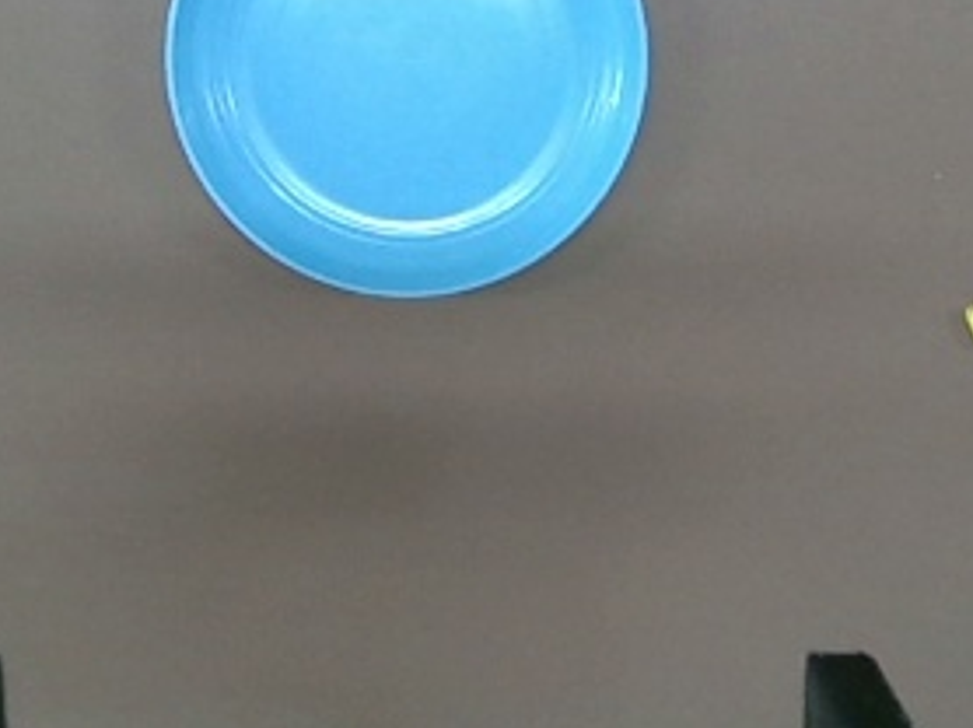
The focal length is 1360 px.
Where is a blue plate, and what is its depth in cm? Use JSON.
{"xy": [407, 57], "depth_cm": 57.6}
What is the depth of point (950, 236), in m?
0.605
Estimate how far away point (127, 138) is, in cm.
58.2
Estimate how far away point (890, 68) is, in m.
0.593
